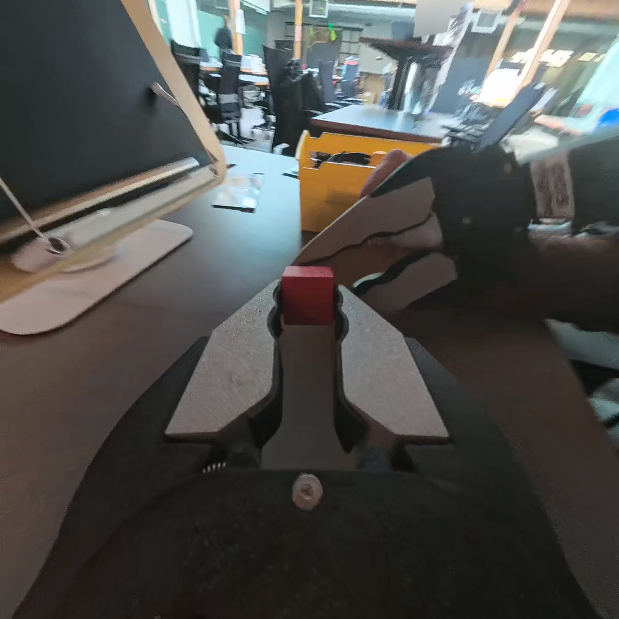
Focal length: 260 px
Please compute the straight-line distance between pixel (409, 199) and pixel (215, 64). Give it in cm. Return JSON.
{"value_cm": 407.2}

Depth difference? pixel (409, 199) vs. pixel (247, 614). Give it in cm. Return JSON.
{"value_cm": 12.1}

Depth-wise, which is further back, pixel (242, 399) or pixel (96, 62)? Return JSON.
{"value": "pixel (96, 62)"}

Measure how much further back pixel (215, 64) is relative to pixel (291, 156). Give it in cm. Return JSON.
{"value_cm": 98.9}

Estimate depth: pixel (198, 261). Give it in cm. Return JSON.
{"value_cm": 32.7}

